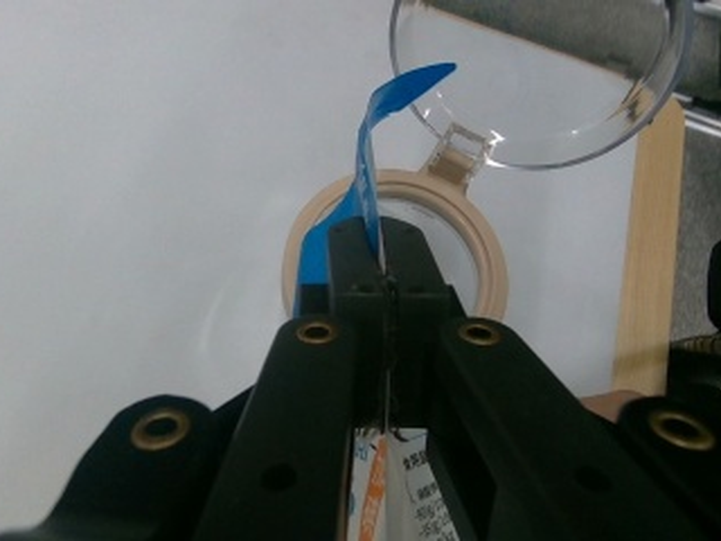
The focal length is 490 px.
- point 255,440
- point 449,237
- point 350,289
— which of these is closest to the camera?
point 255,440

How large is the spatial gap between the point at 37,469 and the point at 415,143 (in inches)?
10.33

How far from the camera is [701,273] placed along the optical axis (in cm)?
117.1

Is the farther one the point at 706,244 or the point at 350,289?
the point at 706,244

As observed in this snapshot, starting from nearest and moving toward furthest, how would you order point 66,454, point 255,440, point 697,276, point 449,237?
point 255,440 < point 449,237 < point 66,454 < point 697,276

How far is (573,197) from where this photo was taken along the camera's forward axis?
0.311 m

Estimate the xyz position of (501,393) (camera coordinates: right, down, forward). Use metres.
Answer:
(0.018, 0.016, 0.065)

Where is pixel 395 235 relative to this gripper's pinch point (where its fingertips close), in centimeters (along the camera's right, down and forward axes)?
(0.4, -1.0, 0.5)

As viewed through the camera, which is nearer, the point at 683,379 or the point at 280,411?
the point at 280,411

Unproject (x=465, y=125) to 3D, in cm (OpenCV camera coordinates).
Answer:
(3.6, -5.1, 17.2)

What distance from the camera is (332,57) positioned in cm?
31.4

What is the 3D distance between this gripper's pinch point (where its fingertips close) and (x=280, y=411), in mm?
55

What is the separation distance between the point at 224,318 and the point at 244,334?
13 millimetres

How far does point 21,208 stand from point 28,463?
129 mm

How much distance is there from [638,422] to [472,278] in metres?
0.126

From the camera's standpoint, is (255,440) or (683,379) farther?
(683,379)

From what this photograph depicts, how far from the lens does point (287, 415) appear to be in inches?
2.37

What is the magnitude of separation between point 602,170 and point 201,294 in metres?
0.261

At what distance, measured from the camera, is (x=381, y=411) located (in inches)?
3.50

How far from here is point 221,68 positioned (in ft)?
0.976

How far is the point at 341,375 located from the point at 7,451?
0.224 metres

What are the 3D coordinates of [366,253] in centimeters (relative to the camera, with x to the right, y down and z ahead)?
(0.1, -0.4, 10.5)

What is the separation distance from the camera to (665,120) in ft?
1.208

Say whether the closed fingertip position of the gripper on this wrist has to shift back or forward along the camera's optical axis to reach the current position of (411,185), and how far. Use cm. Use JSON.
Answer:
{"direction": "forward", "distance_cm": 7.4}

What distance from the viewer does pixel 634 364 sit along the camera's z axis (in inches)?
11.08

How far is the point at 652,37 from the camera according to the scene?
0.134 m

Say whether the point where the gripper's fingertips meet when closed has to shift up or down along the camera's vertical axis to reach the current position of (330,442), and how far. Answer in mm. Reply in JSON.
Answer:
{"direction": "down", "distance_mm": 18}
